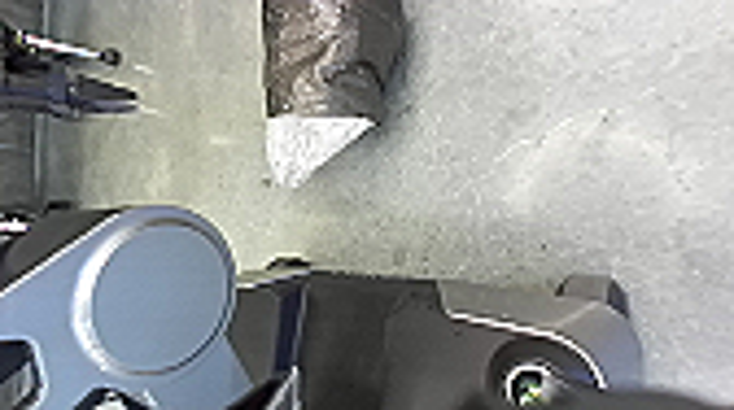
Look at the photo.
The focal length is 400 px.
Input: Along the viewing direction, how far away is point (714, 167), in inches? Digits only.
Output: 19.6
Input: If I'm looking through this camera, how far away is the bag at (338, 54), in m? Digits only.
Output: 0.622
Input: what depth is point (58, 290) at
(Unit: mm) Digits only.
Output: 245
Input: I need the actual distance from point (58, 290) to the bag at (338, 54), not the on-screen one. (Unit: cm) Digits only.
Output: 49.8
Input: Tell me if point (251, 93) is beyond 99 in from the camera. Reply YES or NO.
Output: NO
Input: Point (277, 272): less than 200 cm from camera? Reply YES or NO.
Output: YES
